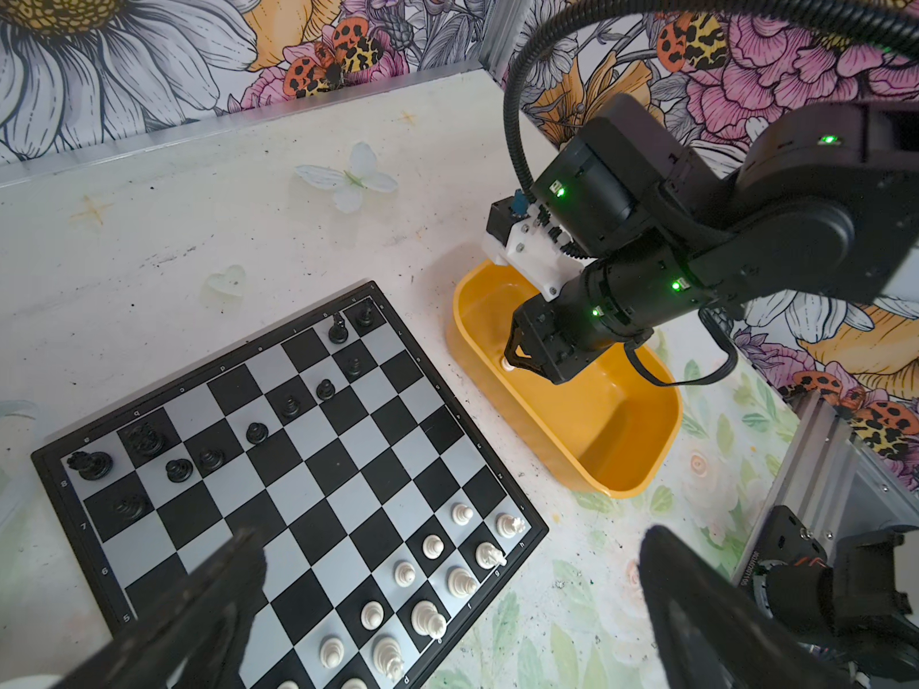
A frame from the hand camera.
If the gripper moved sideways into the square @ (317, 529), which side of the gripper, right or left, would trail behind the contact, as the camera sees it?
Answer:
right
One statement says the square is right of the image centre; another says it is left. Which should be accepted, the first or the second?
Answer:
the second
